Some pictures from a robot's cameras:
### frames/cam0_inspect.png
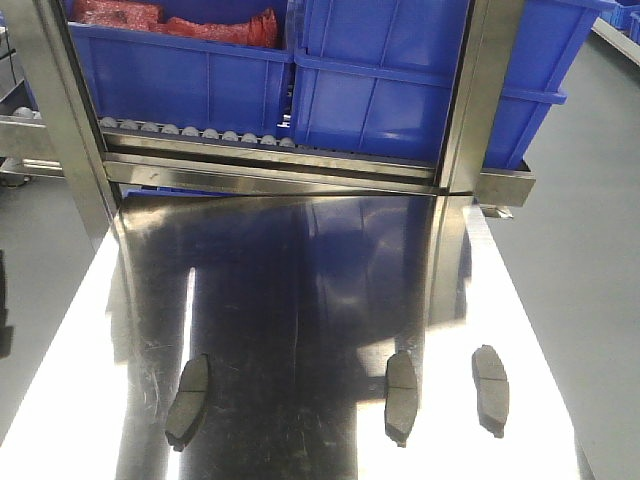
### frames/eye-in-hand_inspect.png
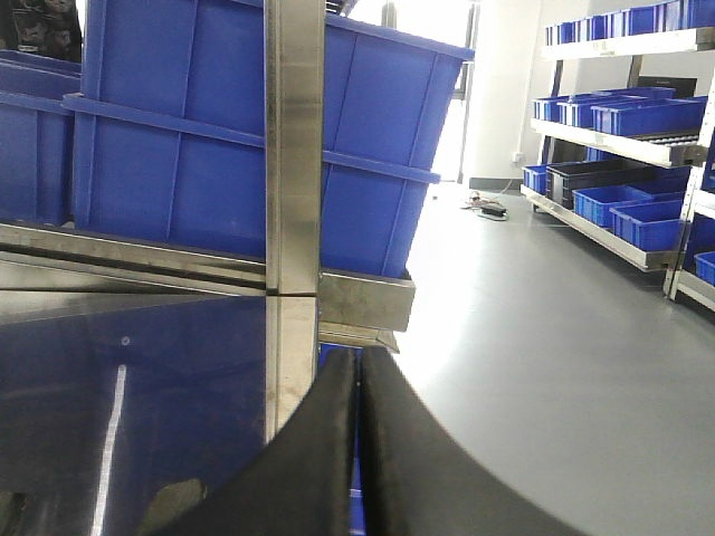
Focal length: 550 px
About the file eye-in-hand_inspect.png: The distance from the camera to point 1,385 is 451 millimeters.
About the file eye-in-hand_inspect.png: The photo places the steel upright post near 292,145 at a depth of 623 millimeters.
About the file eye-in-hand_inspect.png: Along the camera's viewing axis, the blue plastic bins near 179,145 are 701 millimeters out.
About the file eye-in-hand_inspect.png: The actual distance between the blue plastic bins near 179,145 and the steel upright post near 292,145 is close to 171 millimeters.
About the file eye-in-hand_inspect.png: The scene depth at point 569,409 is 2056 millimeters.
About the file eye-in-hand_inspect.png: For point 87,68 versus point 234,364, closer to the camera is point 234,364.
